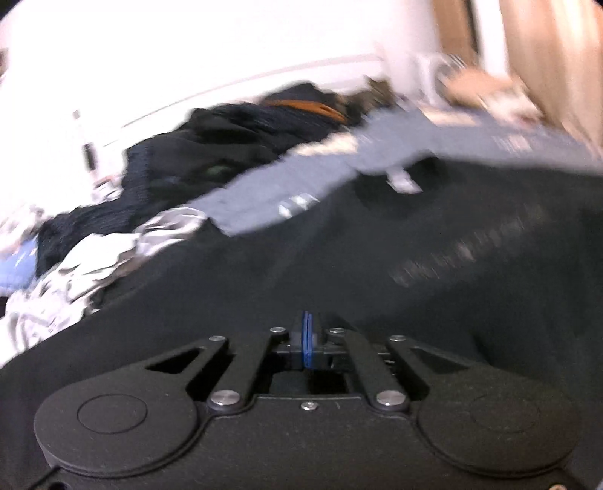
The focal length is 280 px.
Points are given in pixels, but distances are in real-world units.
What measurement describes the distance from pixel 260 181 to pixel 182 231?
242 mm

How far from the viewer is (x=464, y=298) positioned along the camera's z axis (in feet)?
0.728

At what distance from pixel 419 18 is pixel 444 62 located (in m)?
0.487

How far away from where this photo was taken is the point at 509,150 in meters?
0.511

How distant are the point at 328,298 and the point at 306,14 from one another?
1815 mm

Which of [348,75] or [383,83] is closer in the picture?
[383,83]

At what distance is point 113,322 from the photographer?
238mm

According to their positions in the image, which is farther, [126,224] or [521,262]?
[126,224]

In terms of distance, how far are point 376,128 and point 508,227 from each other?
68.2 cm

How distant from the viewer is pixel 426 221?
1.102ft

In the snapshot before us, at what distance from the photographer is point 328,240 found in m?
0.329

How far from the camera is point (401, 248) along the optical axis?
29.9cm

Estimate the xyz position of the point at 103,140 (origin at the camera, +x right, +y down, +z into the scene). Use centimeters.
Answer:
(-133.8, -70.6, 136.6)

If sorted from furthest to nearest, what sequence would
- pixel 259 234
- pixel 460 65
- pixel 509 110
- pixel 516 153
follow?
pixel 460 65 → pixel 509 110 → pixel 516 153 → pixel 259 234

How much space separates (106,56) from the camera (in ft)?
3.616

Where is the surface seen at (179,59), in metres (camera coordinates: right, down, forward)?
(-0.765, -1.118, 1.261)

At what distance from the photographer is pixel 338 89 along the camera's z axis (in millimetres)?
1535
